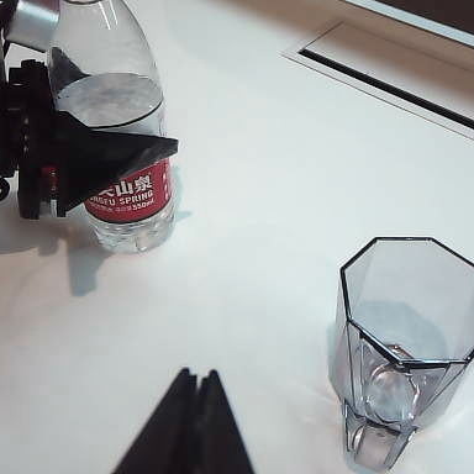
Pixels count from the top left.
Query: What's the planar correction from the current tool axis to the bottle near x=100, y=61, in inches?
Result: Left: 3.3 inches; down: 1.2 inches.
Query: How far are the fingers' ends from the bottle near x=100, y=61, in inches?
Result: 10.3 inches.
